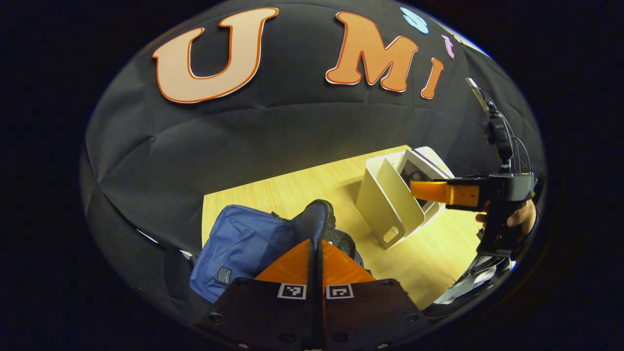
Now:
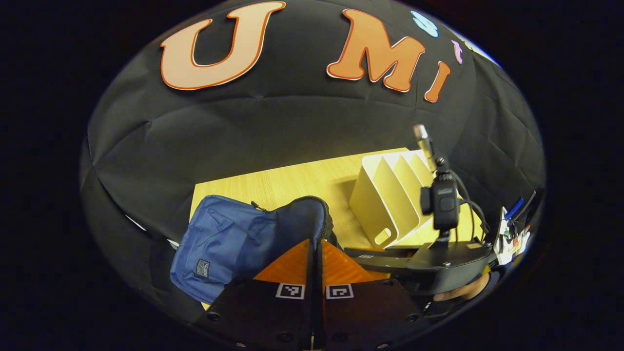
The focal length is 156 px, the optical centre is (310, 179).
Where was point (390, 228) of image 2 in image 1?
[397, 226]
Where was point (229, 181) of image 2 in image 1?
[238, 190]
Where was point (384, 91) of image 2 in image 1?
[382, 93]
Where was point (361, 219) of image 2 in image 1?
[369, 219]
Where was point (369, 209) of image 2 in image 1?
[376, 209]
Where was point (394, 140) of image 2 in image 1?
[394, 138]
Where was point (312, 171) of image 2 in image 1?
[318, 175]
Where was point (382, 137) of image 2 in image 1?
[383, 137]
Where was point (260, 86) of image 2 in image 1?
[261, 96]
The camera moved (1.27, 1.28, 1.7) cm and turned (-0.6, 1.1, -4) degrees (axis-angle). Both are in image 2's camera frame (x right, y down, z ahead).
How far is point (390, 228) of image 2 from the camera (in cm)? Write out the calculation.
Match in image 1: (397, 226)
Lens distortion: too large to triangulate
Depth by eye ≈ 31.9 cm
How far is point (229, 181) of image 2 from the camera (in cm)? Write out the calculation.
Match in image 1: (238, 190)
Lens distortion: too large to triangulate
Depth by eye ≈ 54.7 cm
